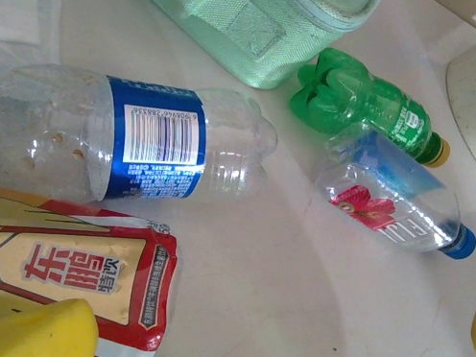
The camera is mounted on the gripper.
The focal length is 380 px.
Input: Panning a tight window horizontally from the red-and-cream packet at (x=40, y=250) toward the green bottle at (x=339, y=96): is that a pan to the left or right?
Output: right
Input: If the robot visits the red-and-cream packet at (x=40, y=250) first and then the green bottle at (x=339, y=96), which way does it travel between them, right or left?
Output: right
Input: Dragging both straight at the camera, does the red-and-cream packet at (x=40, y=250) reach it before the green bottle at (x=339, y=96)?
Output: yes
